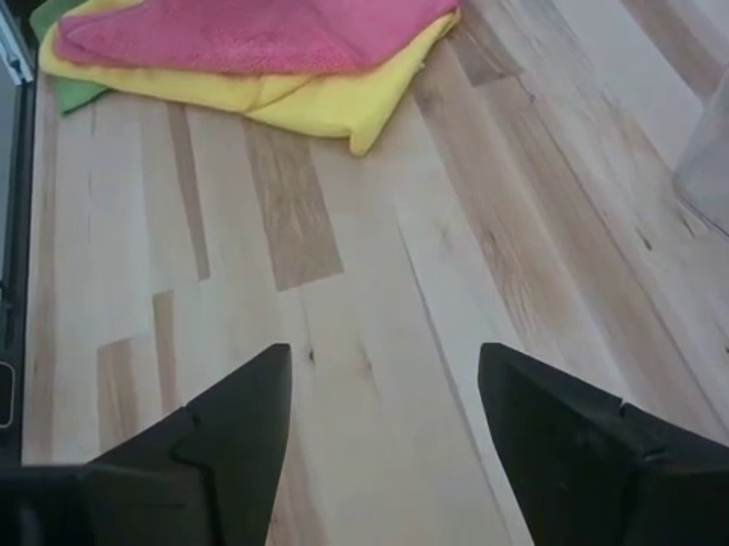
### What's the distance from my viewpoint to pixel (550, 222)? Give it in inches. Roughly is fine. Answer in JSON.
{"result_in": 13}

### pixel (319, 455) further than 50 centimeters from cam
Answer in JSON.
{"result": false}

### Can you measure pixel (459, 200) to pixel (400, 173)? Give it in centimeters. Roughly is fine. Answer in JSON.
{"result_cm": 5}

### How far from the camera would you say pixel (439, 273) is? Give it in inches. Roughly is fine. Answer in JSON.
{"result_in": 12}

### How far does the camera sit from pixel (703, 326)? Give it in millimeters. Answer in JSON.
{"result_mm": 281}

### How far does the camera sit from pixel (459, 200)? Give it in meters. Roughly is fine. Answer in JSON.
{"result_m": 0.33}

